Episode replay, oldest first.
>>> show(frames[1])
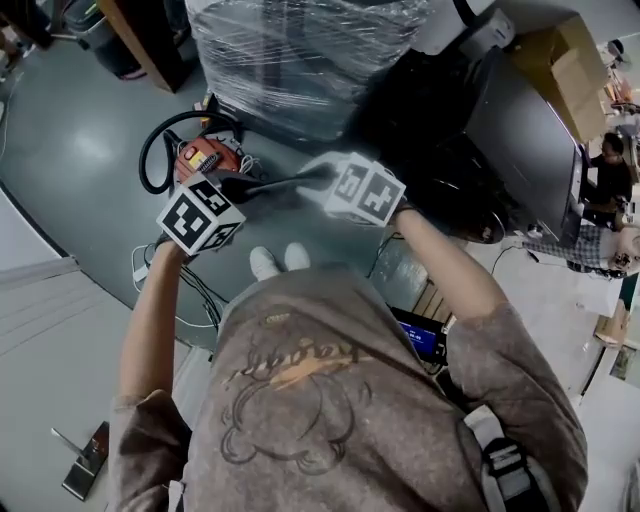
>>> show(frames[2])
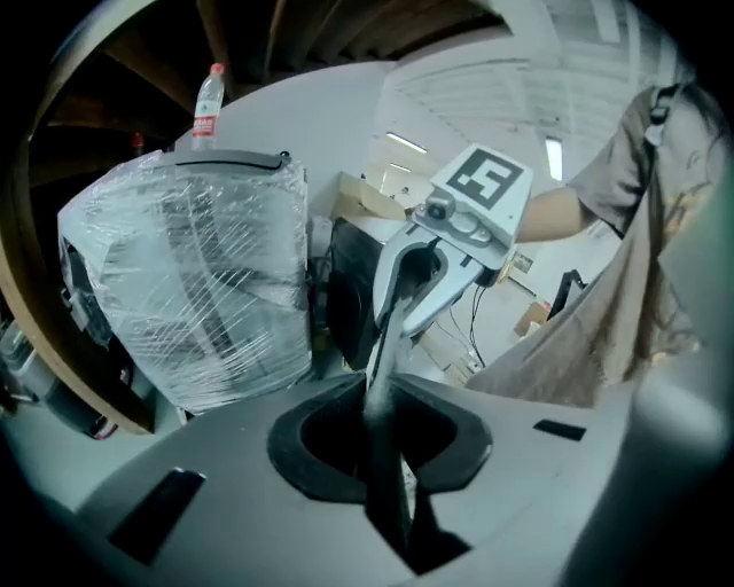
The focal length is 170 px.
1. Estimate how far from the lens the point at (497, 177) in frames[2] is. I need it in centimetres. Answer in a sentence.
Along the camera's viewing axis, the point at (497, 177) in frames[2] is 11.2 cm out.
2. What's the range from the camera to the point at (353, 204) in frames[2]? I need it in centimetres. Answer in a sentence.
In camera coordinates, the point at (353, 204) in frames[2] has a depth of 129.9 cm.
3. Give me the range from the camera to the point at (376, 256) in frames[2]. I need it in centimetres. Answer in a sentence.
The distance from the camera to the point at (376, 256) in frames[2] comes out to 65.5 cm.
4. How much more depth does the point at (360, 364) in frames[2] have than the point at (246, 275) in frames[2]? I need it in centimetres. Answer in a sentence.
The depth of the point at (360, 364) in frames[2] minus the depth of the point at (246, 275) in frames[2] comes out to 60.7 cm.
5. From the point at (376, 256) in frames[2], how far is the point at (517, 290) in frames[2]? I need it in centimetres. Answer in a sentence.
The estimated distance from the point at (517, 290) in frames[2] to the point at (376, 256) in frames[2] is 636.4 cm.
